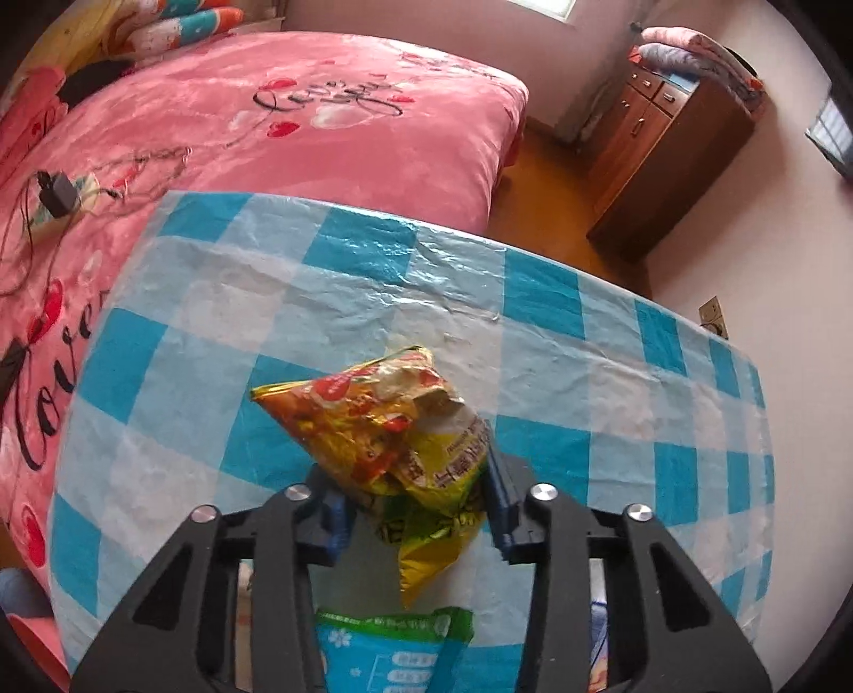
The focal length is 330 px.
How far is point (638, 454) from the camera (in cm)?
15.5
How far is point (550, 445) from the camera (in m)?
0.148
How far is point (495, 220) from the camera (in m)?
1.139
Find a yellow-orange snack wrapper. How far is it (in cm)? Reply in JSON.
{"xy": [386, 424], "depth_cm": 8.8}
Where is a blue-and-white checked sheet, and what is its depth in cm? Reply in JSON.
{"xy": [623, 403], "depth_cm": 16.9}
